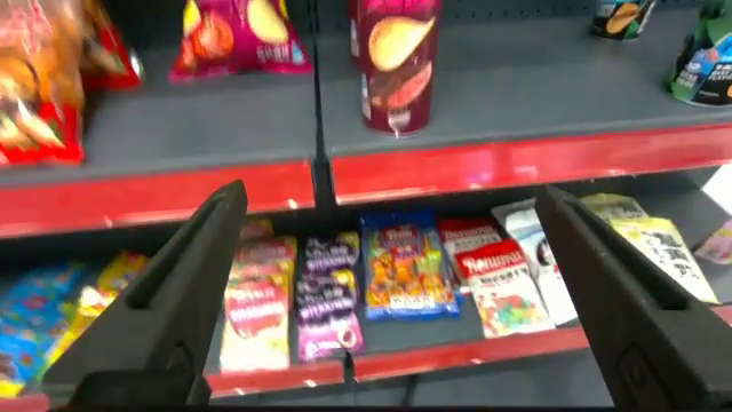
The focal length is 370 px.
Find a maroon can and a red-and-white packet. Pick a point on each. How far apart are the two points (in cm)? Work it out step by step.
Maroon can: at (397, 22), depth ≈ 27.0 cm
Red-and-white packet: at (494, 267), depth ≈ 67.7 cm
Gap in the image plane ≈ 31.4 cm
Depth gap = 67.7 − 27.0 = 40.7 cm
Straight-line distance = √(gap in the image plane² + depth gap²) = √(31.4² + 40.7²) = 51.4 cm
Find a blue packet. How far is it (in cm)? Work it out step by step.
Position in the image: (410, 287)
Edge pixels: (365, 267), (445, 263)
Apparent size = √((445 − 365)² + (267 − 263)²) = 80 px
True size ≈ 15.1 cm
Depth = focal length × true size ÷ apparent size = 370 × 15.1 ÷ 80 = 69.8 cm
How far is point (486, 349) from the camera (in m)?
0.642
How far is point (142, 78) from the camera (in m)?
0.448
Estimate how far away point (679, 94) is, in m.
0.374
